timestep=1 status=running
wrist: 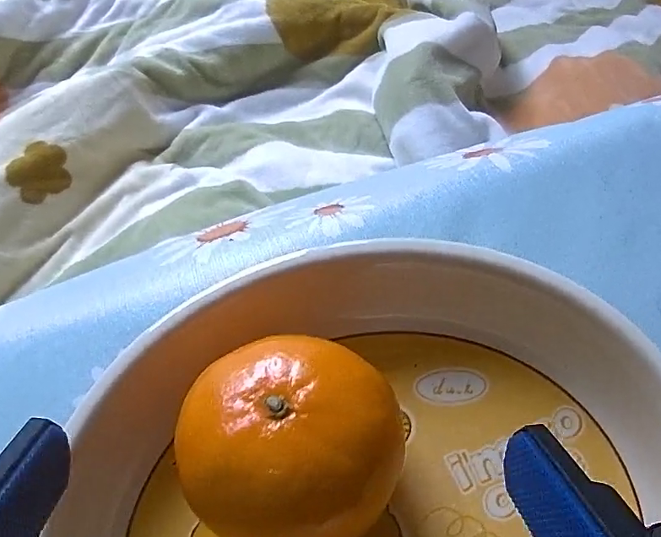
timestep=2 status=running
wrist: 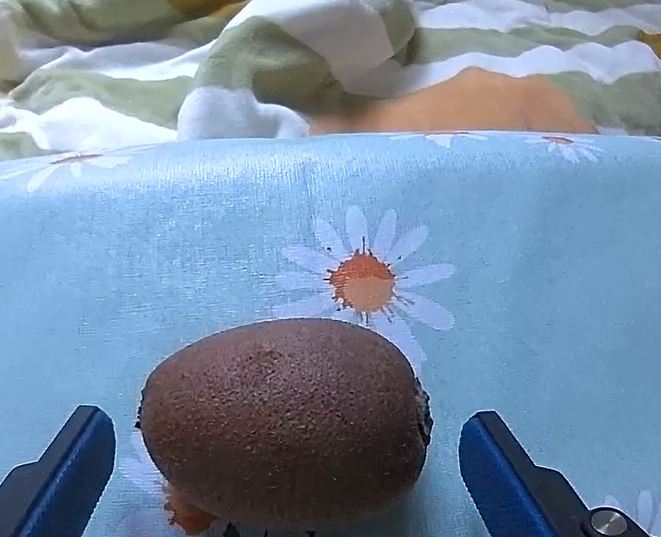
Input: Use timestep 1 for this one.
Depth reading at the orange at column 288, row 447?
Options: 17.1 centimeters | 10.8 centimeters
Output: 10.8 centimeters
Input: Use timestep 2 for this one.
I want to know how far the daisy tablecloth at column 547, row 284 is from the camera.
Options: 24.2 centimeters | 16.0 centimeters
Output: 16.0 centimeters
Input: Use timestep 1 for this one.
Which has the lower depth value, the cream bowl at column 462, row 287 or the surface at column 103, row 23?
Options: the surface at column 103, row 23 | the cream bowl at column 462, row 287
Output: the cream bowl at column 462, row 287
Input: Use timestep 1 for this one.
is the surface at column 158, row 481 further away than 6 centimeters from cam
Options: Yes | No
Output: Yes
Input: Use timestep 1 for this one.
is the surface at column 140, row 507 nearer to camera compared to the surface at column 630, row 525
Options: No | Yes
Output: No
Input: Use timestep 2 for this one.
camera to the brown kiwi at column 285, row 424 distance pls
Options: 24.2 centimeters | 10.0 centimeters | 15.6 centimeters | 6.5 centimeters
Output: 10.0 centimeters
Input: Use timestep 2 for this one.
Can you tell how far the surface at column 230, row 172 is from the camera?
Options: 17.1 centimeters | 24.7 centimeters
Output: 17.1 centimeters
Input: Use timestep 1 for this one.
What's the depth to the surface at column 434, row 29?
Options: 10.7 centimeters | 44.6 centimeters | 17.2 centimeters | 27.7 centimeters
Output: 44.6 centimeters
